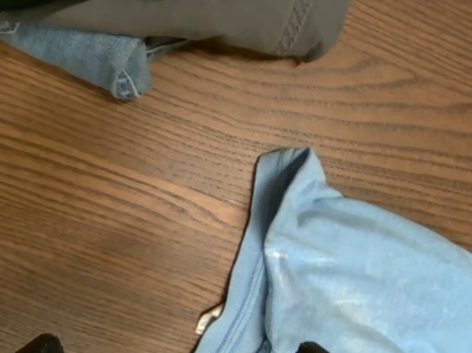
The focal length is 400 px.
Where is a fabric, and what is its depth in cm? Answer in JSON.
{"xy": [276, 22], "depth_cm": 20.9}
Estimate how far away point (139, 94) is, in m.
0.221
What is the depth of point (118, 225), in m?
0.248
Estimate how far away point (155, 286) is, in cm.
25.3
